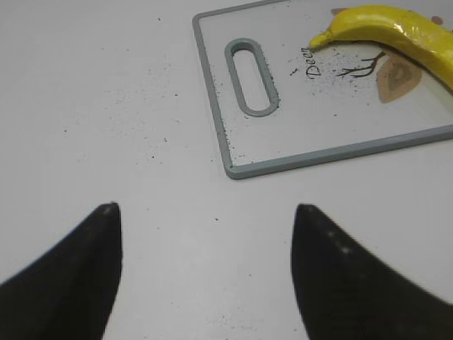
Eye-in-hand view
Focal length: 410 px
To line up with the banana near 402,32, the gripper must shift right.
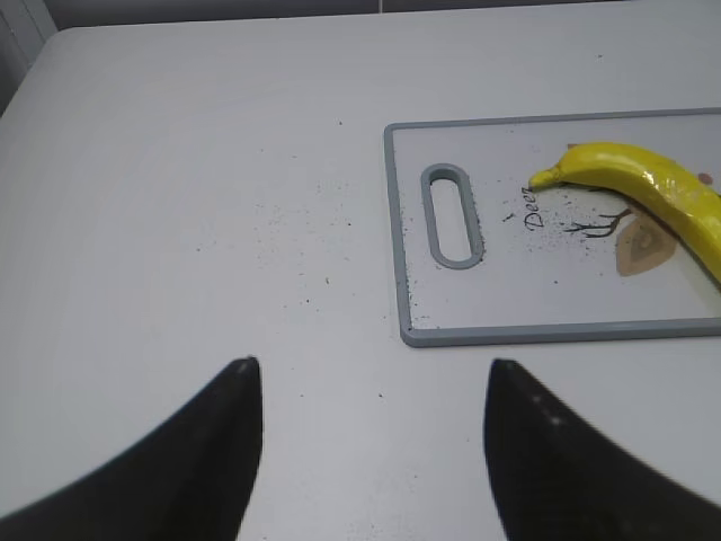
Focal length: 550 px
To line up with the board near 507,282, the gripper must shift right.
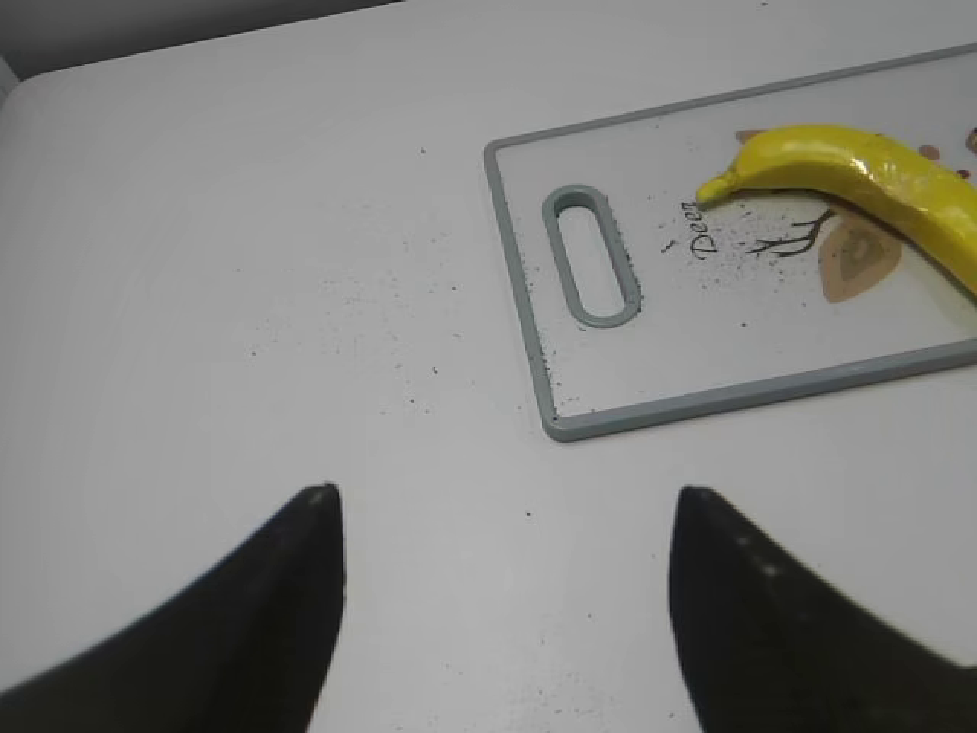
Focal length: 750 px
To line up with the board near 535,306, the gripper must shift right.
